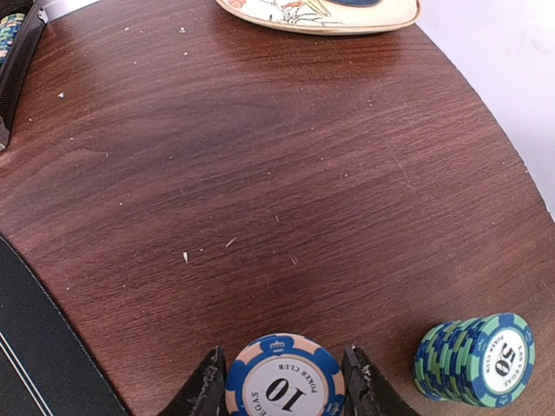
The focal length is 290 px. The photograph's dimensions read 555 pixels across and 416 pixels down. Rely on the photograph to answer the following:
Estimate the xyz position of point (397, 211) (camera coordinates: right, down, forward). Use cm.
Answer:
(6.4, 0.3, 15.4)

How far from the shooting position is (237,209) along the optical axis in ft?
0.488

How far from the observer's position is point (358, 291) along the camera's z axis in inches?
5.36

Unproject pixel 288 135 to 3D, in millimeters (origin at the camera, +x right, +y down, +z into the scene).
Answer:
(4, -41, 168)

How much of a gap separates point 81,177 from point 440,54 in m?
0.301

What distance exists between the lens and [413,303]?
13.5cm

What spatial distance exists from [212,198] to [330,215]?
2.44 inches

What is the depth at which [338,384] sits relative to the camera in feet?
0.272

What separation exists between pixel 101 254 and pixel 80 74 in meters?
0.158

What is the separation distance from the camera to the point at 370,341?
0.416 feet

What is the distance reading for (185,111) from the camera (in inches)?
6.74

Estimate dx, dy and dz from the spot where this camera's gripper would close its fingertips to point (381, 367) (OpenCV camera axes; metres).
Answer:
(0.047, 0.024, 0.030)

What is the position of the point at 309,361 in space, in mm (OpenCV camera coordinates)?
(9, 50, 86)

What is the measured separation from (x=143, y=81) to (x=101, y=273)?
134 mm

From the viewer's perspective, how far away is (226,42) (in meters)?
0.199

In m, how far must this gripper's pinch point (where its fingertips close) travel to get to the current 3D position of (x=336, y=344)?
0.043

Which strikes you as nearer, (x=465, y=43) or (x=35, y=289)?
(x=35, y=289)

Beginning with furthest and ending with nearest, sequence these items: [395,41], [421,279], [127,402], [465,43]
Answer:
1. [465,43]
2. [395,41]
3. [421,279]
4. [127,402]

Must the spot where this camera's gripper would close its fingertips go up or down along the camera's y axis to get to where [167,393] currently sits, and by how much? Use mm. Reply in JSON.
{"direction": "down", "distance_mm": 33}

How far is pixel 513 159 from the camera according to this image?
177mm

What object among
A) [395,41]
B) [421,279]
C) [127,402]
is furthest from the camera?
[395,41]

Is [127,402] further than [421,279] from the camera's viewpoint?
No

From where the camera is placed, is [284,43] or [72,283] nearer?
[72,283]

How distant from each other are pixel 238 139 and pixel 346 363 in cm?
12.8

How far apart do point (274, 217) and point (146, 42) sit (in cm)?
18.4

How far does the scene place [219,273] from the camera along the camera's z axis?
13.6cm

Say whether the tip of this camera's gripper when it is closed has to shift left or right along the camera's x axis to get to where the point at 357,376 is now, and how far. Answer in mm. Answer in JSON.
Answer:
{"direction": "right", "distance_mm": 21}
